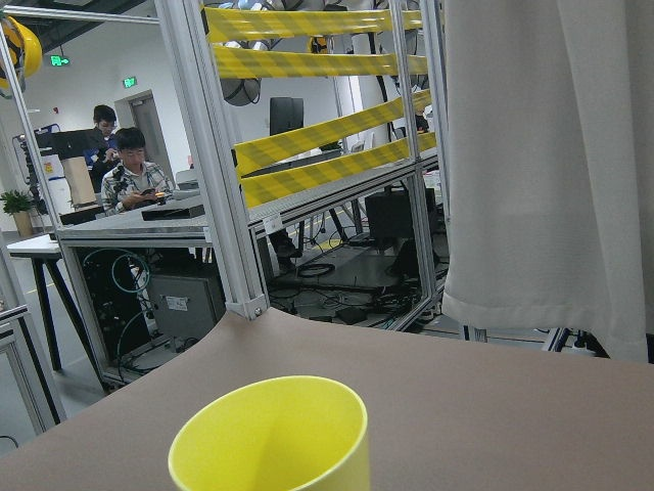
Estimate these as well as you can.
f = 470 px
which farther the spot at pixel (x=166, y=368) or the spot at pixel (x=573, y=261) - The spot at pixel (x=573, y=261).
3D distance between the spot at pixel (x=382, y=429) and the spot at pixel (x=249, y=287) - 25.4 cm.
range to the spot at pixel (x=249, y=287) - 52.8 cm.
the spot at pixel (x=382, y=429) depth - 31.9 cm.
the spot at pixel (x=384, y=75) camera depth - 228.9 cm.
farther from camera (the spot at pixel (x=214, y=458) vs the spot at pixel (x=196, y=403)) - The spot at pixel (x=196, y=403).
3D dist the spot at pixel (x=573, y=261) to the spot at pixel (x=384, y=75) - 164.1 cm.
